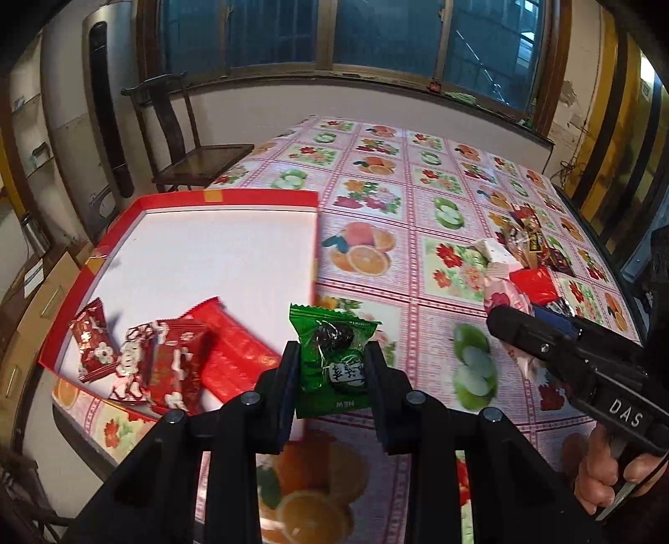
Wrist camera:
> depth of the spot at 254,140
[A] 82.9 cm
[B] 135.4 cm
[B] 135.4 cm
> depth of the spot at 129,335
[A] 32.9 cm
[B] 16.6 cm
[B] 16.6 cm
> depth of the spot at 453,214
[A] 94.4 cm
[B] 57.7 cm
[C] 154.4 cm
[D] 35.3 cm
[D] 35.3 cm
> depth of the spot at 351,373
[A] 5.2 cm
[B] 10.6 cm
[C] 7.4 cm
[B] 10.6 cm
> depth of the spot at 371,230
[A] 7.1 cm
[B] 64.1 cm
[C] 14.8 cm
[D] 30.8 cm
[D] 30.8 cm
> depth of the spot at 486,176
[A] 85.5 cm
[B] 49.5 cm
[B] 49.5 cm
